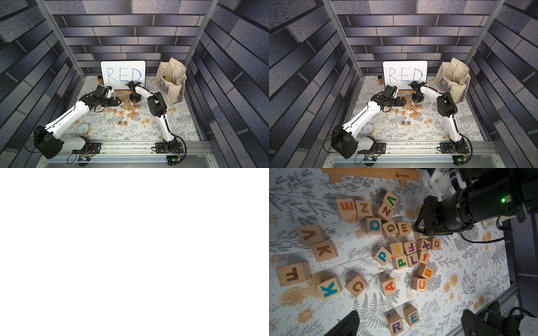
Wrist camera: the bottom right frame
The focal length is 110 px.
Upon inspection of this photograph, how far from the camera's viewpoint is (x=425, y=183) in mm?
234

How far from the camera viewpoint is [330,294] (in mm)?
195

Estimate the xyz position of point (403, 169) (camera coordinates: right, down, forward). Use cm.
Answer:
(0.0, -16.6, 23.2)

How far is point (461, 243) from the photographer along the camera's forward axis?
38.6 centimetres

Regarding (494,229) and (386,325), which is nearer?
(386,325)

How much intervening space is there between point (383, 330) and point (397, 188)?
341 mm

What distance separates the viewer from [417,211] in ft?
1.029

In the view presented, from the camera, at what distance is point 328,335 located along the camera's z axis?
7.0 cm

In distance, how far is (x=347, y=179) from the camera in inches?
9.57

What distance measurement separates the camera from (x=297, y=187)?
8.22 inches

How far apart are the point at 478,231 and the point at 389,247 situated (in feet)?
1.305

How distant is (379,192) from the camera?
271 mm

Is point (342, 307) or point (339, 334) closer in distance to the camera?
point (339, 334)

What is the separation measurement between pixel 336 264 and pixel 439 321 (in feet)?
1.073

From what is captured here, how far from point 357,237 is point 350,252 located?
0.115 feet

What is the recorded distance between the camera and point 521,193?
4.31 inches

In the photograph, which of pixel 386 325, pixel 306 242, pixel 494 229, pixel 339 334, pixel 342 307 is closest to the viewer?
pixel 339 334

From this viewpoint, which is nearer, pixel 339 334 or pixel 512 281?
pixel 339 334

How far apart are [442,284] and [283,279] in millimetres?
359

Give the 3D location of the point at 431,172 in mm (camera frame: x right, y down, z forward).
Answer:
(56, -152, 216)

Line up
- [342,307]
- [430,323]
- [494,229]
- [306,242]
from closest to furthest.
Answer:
[306,242]
[342,307]
[430,323]
[494,229]

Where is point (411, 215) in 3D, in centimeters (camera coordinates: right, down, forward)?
(2.3, -9.8, 30.4)

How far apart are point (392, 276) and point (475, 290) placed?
35.1 cm
